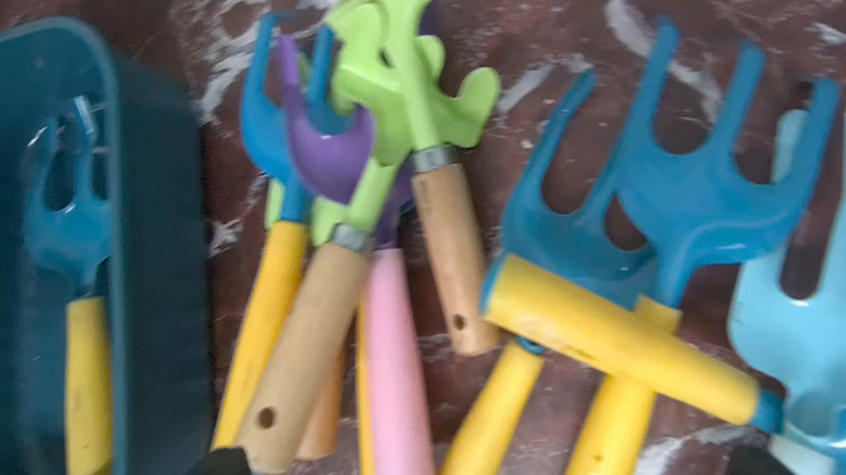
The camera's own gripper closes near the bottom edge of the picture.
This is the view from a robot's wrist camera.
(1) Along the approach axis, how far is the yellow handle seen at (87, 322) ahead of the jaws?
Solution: To be level with the yellow handle seen at (87, 322), the gripper must still advance 6.0in.
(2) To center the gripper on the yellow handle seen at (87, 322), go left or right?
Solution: Relative to the end effector, the yellow handle seen at (87, 322) falls on the left.
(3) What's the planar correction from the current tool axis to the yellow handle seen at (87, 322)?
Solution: To line the gripper up with the yellow handle seen at (87, 322) in its own frame, it should move 8.7in left and 3.9in down.
